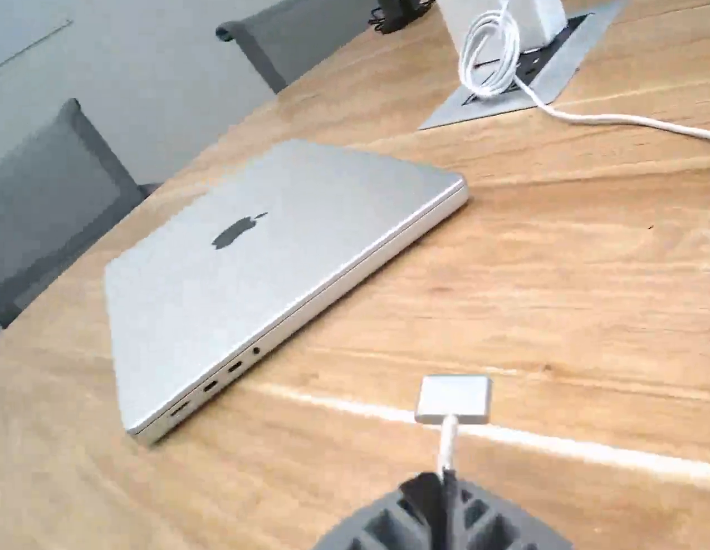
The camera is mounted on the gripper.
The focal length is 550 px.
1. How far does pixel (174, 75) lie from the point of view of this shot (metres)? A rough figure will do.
2.51m
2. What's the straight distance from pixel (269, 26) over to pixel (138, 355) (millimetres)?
945mm
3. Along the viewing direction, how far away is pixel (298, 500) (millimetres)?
194mm
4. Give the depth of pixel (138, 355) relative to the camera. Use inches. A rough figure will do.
13in
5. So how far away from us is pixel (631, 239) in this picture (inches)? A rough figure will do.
9in
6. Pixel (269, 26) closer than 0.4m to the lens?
nope
